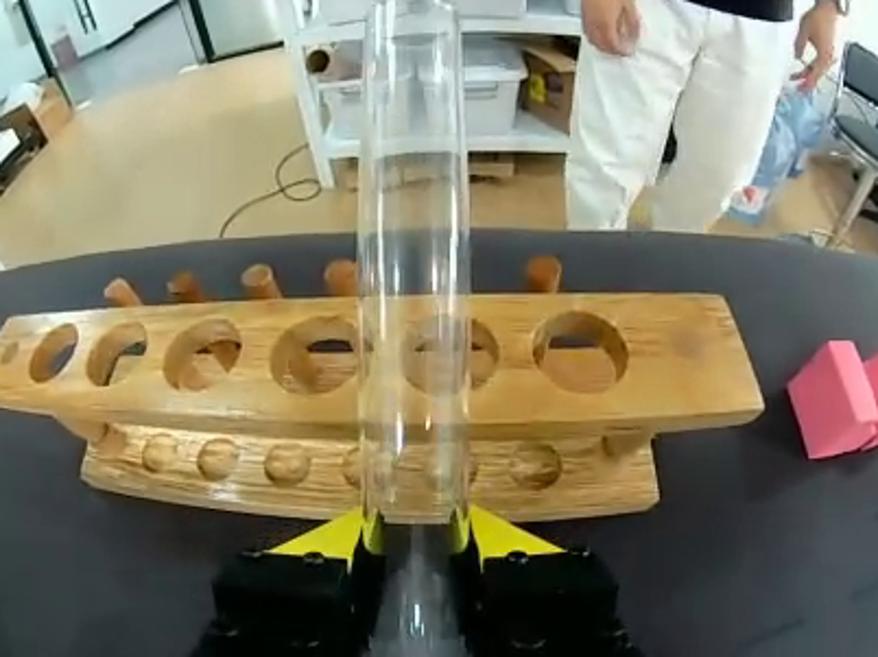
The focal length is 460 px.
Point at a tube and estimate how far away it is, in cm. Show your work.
Position in the image: (411, 217)
Opposite edges: (361, 403), (466, 403)
Apparent size = 466 − 361 = 105 px
True size ≈ 2.0 cm
Depth = focal length × true size / apparent size = 460 × 2.0 / 105 = 8.8 cm
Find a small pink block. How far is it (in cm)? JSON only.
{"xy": [820, 398], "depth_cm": 15.1}
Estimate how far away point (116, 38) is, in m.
2.76
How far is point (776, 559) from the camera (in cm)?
13.4
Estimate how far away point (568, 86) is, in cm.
120.3
